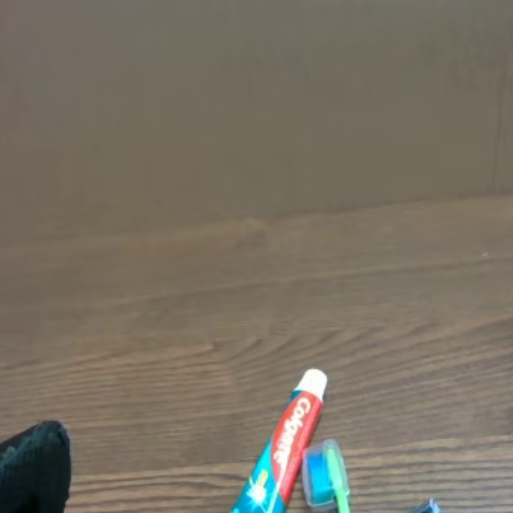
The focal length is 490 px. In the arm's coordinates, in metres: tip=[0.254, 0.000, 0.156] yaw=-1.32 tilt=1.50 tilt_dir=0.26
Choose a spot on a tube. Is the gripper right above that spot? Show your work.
Tube: pixel (271, 471)
Spot straight below the gripper: below the image
Gap right in the image: about -0.037 m
Gap up in the image: about 0.114 m
Image right, in the arm's axes = (cos(yaw), sin(yaw)) = (cos(-1.32), sin(-1.32)) = (0.248, -0.969)
Image up, in the arm's axes = (-sin(yaw), cos(yaw)) = (0.969, 0.248)
Move = gap right * image right + gap up * image up = -0.037 * (0.248, -0.969) + 0.114 * (0.969, 0.248) = (0.101, 0.064) m
Target = tip + move = (0.254, 0.000) + (0.101, 0.064) = (0.355, 0.064) m
Length of the move = sqrt(0.101^2 + 0.064^2) = 0.120 m
Lined up (within 0.02 m)? 0.120 >= 0.02, so no
